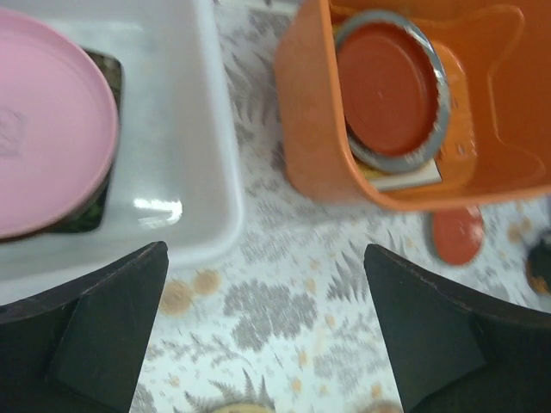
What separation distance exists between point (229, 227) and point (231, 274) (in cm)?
14.2

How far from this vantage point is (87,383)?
8.6 cm

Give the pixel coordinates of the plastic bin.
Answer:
[185,172]

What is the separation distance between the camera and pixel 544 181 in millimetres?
428

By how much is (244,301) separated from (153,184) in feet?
0.585

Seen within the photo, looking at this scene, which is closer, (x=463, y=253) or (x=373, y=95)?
(x=373, y=95)

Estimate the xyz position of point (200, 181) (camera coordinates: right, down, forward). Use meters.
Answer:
(-0.070, -0.029, 0.344)

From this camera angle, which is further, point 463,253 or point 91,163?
point 463,253

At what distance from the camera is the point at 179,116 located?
377 millimetres

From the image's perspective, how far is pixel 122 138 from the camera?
377 millimetres

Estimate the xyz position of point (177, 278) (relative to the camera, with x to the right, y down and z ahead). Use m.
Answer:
(-0.106, 0.080, 0.392)

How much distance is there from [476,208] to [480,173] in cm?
6.4

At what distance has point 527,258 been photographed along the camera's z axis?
2.058 feet

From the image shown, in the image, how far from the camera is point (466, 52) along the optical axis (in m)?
0.530

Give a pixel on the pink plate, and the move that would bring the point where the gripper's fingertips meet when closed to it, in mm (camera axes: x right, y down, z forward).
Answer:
[43, 146], offset (-203, -75, 154)

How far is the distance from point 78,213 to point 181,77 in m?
0.171

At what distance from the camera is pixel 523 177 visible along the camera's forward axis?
0.461 m

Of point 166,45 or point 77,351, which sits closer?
point 77,351

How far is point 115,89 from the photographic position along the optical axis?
351 mm
